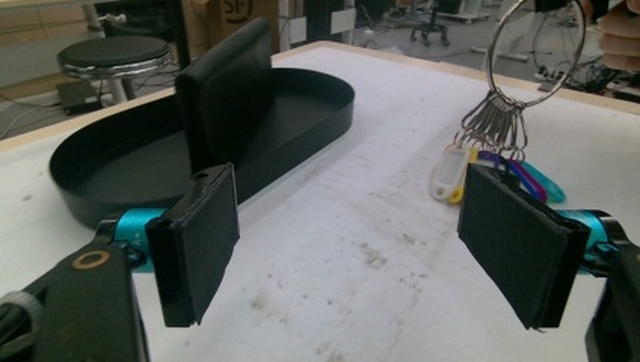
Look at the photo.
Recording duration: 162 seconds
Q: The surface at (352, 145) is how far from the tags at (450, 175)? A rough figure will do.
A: 10 centimeters
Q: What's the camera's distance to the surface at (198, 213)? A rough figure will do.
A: 7 centimeters
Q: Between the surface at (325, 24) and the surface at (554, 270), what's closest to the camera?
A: the surface at (554, 270)
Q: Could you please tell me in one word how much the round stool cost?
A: Unknown
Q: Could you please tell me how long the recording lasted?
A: The recording lasted 162 seconds.
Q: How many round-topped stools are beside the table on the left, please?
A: There is one round-topped stool on the left.
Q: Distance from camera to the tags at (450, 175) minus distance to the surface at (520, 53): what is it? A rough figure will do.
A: -262 centimeters
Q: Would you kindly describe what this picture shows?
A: A two-fingered gripper is over a scuffed white table, with a black oval tray holding an upright black object on the left and a large metal ring of colourful key tags held up on the right.
